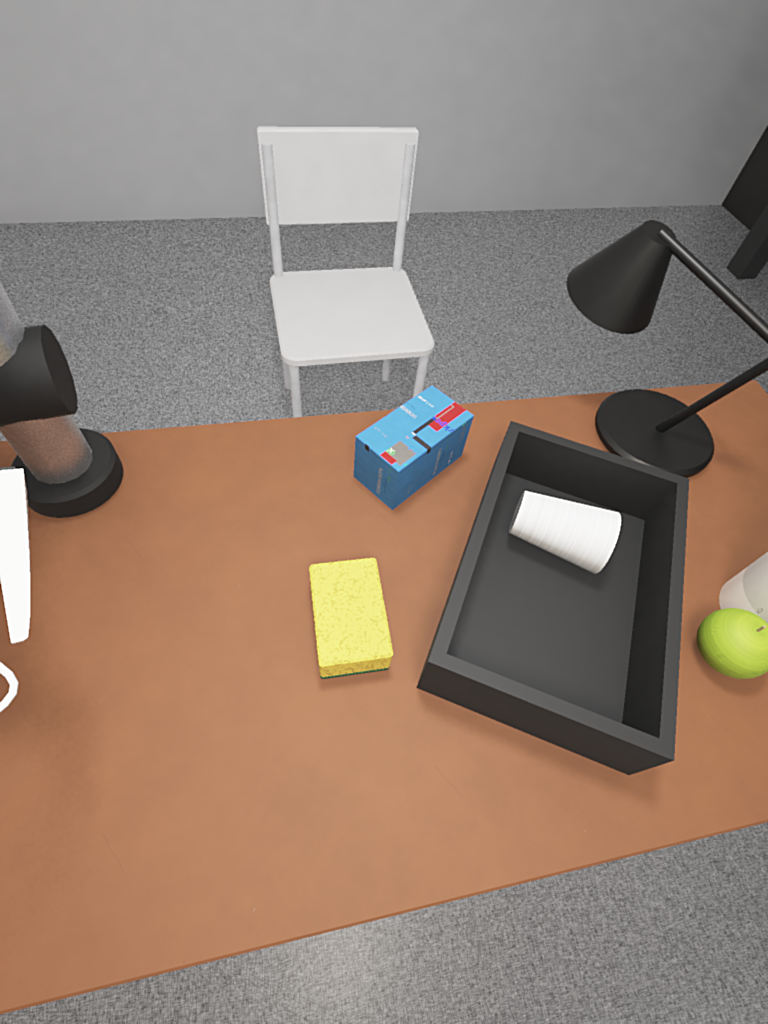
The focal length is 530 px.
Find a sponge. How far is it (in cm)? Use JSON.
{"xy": [349, 618], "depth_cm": 48.3}
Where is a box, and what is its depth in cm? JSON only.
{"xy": [411, 446], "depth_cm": 56.5}
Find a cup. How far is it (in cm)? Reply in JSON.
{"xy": [567, 529], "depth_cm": 53.4}
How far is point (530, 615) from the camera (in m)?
0.54
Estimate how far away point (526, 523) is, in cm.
54.5
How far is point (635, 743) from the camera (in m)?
0.41
